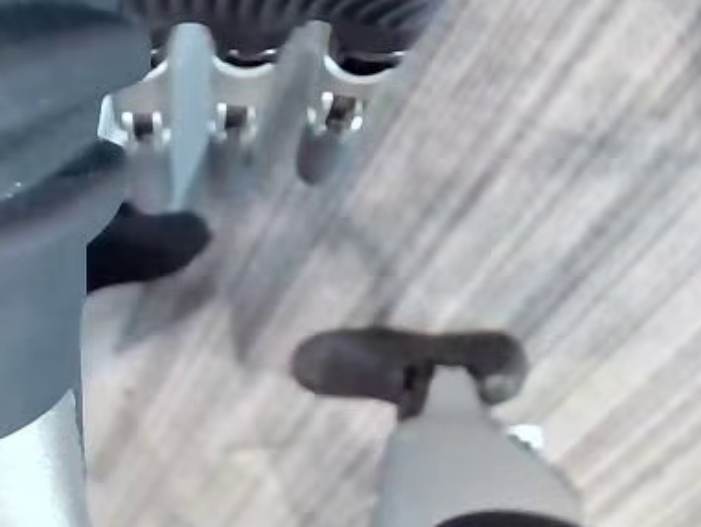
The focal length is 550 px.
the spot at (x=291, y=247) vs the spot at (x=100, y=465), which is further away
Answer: spot at (x=100, y=465)
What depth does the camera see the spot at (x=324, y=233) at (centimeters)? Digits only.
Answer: 55.0
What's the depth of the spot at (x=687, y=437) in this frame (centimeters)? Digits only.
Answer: 58.1
